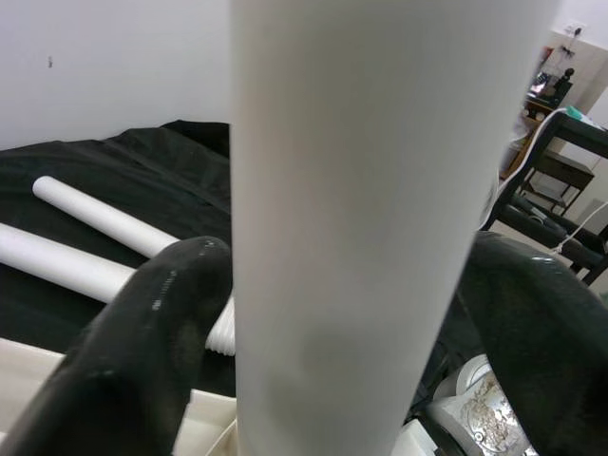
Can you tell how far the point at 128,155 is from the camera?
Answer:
21.5 inches
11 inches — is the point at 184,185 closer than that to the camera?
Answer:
no
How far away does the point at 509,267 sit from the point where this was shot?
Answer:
3.0 inches
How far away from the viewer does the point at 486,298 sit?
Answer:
3.1 inches
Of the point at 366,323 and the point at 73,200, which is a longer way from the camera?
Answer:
the point at 73,200
